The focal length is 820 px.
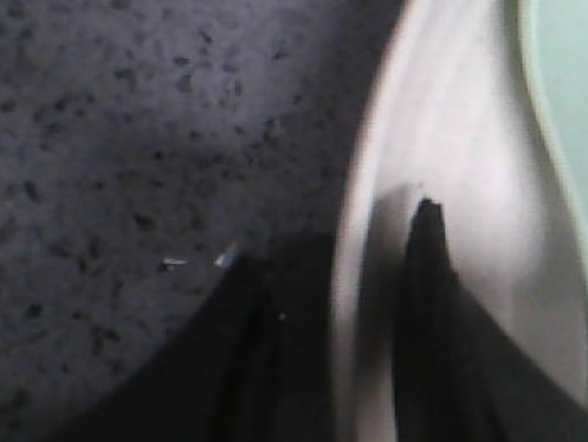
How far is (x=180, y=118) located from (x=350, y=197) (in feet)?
0.110

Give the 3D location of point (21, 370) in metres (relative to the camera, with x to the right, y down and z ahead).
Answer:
(-0.038, 0.020, 0.121)

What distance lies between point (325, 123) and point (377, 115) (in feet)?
0.095

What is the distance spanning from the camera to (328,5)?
131 mm

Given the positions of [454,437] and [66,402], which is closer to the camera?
[454,437]

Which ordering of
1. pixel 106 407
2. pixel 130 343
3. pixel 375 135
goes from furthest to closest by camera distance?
pixel 130 343 → pixel 375 135 → pixel 106 407

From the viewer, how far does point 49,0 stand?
0.118 metres

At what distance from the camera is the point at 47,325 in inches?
4.78

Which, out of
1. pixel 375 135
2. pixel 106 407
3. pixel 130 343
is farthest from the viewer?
pixel 130 343

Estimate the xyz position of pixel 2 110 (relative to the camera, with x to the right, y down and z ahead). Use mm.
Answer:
(-40, -16, 117)

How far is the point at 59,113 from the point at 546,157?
0.277ft

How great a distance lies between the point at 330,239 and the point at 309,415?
0.028 meters

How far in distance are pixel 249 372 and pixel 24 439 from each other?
37 mm

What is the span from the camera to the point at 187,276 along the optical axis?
5.02 inches

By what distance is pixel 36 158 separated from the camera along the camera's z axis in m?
0.119

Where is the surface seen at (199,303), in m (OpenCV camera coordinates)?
(-0.014, 0.012, 0.128)

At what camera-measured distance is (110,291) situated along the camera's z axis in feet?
0.407

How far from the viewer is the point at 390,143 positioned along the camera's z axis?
0.136 m

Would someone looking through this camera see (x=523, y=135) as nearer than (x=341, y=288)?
No

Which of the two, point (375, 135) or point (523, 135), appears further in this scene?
point (523, 135)

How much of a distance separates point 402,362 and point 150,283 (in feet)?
0.127

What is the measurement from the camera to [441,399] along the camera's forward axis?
0.098 metres

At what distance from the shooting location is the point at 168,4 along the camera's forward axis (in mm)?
123
